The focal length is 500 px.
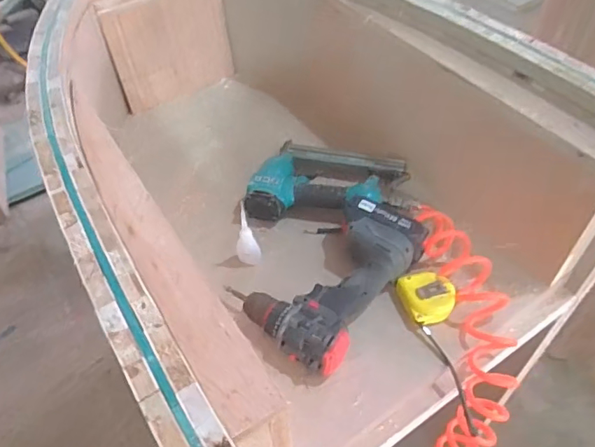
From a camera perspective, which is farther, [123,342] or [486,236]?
[486,236]

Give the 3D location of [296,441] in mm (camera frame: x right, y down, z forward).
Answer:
(-1, 251, 584)

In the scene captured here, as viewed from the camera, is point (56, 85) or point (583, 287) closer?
point (56, 85)

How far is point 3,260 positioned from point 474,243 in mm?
1962

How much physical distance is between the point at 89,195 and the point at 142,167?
396 millimetres

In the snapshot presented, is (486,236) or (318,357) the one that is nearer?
(318,357)

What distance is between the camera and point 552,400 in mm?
1623

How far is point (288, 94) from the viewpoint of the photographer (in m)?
1.030

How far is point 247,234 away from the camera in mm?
690

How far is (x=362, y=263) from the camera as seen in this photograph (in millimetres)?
658

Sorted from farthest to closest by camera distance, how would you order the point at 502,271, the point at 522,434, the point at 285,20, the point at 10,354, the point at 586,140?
the point at 10,354
the point at 522,434
the point at 285,20
the point at 502,271
the point at 586,140

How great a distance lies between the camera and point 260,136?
0.906m

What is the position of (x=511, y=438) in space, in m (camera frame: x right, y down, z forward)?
(0.700, 0.702, 1.652)

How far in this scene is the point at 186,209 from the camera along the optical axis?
805 millimetres

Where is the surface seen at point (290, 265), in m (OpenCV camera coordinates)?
(-0.010, 0.061, 0.732)

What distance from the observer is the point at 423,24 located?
730 millimetres

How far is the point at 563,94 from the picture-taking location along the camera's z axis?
2.008 feet

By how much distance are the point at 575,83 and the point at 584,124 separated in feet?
0.177

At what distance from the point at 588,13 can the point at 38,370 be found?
78.13 inches

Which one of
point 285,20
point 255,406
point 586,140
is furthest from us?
point 285,20

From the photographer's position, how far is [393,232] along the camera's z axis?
655mm

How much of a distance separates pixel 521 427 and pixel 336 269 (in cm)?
129.1

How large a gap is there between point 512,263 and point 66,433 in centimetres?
143.7
